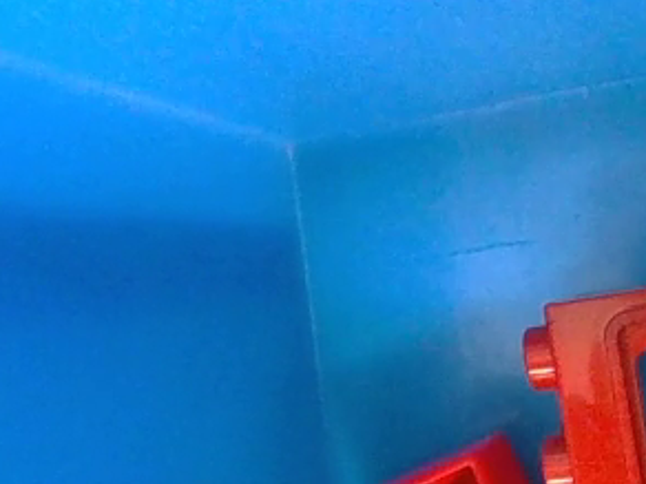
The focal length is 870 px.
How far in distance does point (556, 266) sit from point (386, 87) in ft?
0.142

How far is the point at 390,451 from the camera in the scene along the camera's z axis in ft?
0.514

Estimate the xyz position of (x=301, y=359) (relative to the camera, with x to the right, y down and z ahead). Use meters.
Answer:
(-0.003, 0.021, 0.154)

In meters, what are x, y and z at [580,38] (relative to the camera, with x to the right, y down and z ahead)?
(0.036, -0.028, 0.117)

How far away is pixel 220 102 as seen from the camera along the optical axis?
0.420 ft

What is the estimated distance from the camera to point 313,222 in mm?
160

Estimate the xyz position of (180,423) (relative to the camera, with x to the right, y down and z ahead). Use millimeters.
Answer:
(-19, 25, 121)

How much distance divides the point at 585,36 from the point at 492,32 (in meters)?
0.015

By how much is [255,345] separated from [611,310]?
5.7 centimetres

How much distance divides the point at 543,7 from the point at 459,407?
0.076 metres

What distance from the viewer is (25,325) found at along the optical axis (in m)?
0.099

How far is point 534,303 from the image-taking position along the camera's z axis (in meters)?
0.146

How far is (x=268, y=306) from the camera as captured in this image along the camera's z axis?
14.6 cm

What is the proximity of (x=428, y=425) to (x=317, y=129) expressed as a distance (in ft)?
0.184

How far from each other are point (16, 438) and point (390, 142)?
85 mm

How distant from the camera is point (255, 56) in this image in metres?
0.111

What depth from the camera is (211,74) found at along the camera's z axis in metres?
0.115

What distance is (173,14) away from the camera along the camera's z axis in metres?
0.096
